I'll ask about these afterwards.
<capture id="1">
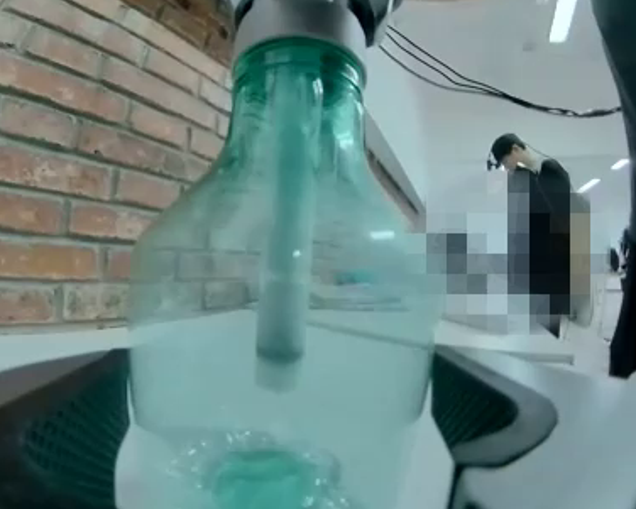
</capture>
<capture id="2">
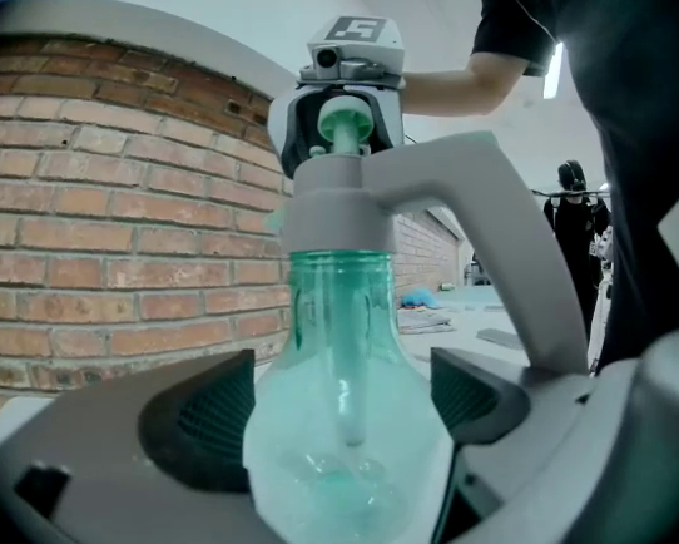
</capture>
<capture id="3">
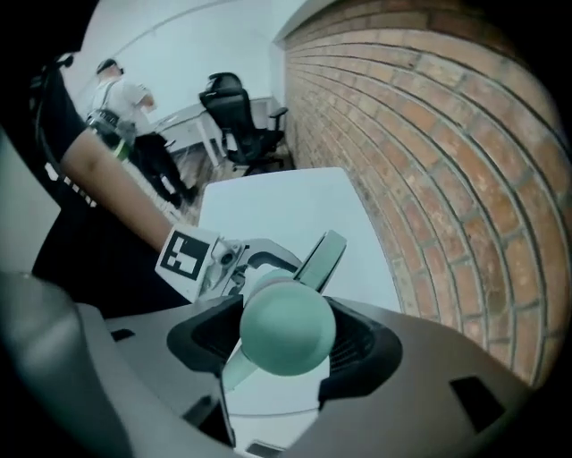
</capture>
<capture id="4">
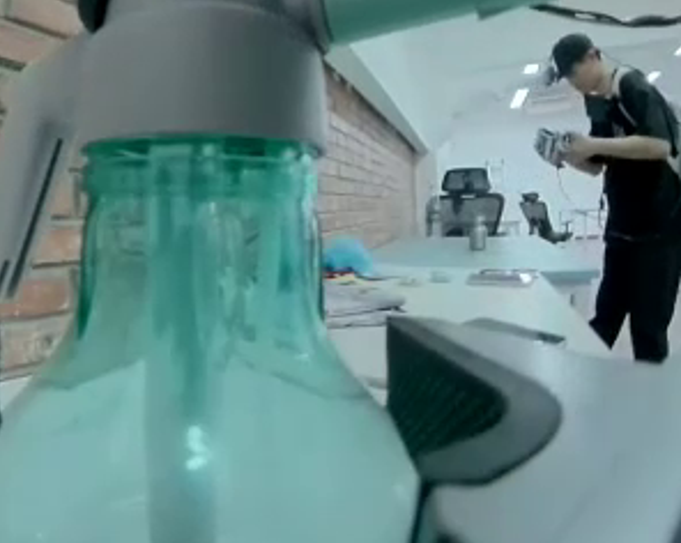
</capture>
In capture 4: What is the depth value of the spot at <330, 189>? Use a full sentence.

The spot at <330, 189> sits 115.6 centimeters from the camera.

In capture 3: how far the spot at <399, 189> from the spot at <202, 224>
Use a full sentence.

The Euclidean distance from the spot at <399, 189> to the spot at <202, 224> measures 62.1 centimeters.

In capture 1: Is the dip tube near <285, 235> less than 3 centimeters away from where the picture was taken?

No

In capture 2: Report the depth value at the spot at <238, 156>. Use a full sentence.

Looking through the camera, the spot at <238, 156> is about 37.3 centimeters away.

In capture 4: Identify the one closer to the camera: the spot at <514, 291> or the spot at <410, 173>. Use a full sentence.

When the spot at <514, 291> and the spot at <410, 173> are compared by distance to the camera, the closer is the spot at <514, 291>.

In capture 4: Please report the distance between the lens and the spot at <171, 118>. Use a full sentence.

The z-distance from the camera to the spot at <171, 118> is 5.5 centimeters.

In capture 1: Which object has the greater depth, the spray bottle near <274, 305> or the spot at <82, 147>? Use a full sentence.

From the camera's viewpoint, the farther of the spray bottle near <274, 305> and the spot at <82, 147> is the spot at <82, 147>.

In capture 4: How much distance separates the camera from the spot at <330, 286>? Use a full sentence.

Seen from the camera, the spot at <330, 286> lies at a depth of 81.7 centimeters.

